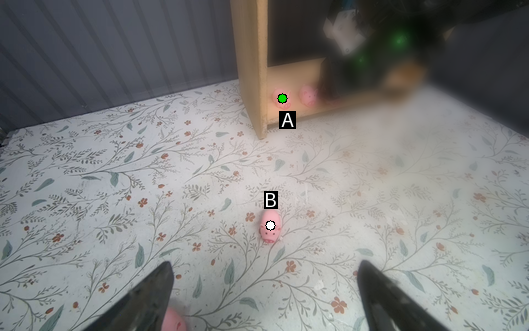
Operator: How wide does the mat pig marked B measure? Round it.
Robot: 0.03 m
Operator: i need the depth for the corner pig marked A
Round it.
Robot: 0.37 m
